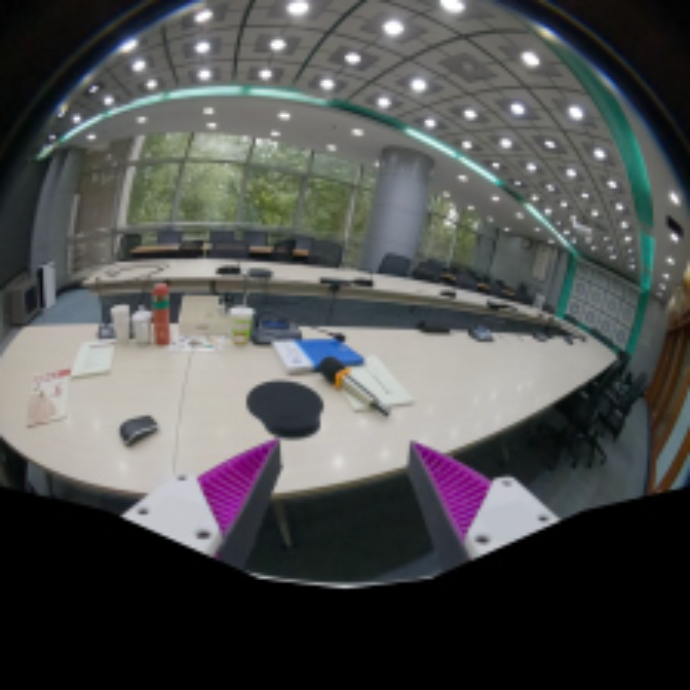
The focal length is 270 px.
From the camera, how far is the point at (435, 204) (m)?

6.44

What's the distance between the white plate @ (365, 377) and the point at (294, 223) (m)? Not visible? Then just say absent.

absent

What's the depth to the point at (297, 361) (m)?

0.88

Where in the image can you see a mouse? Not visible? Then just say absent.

(137, 429)

